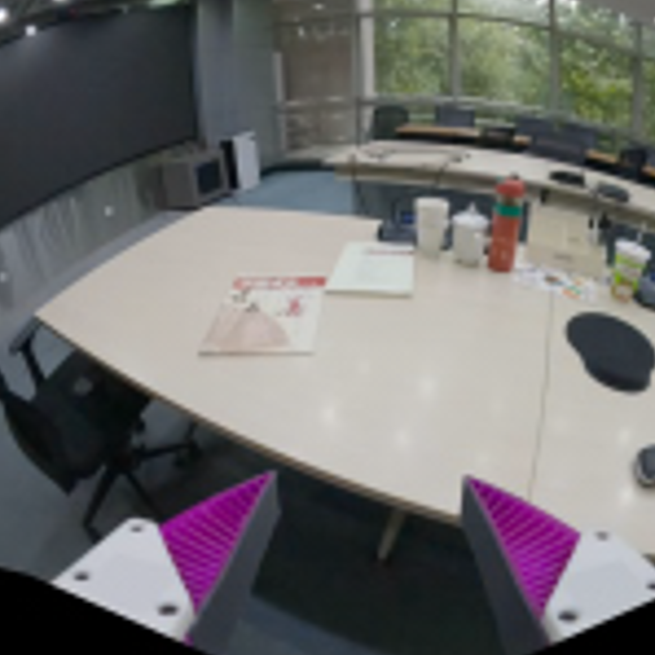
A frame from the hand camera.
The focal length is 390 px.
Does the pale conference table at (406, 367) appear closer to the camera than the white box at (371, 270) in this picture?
Yes.
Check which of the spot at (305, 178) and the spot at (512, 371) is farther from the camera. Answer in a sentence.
It's the spot at (305, 178).
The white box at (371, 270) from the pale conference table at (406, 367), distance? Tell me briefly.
Roughly 33.4 cm in a straight line.
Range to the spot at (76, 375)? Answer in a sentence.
The camera is 111.5 cm from the spot at (76, 375).
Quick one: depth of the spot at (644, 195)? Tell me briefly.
Somewhere near 161.5 cm.
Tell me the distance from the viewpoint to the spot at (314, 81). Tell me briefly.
Estimated at 485.0 cm.
